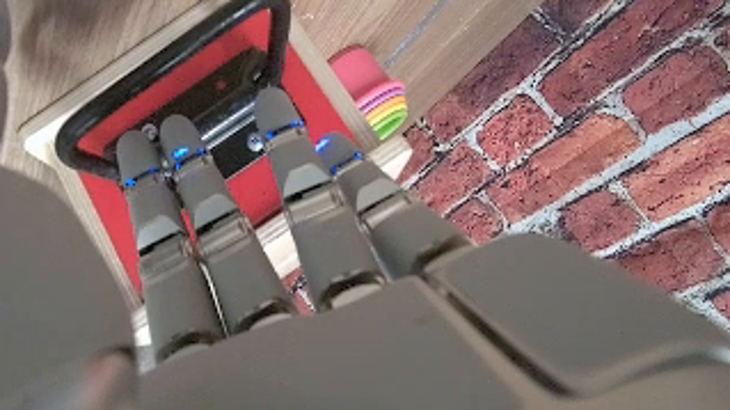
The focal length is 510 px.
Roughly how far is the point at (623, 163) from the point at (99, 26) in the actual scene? 63.0 centimeters
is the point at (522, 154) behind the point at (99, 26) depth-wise Yes
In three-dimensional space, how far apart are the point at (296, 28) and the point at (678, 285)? 60.5 centimeters
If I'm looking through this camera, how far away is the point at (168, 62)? 16.3 centimeters
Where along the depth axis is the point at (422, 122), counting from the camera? 80.7 centimeters
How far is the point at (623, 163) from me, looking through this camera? 68.8 centimeters
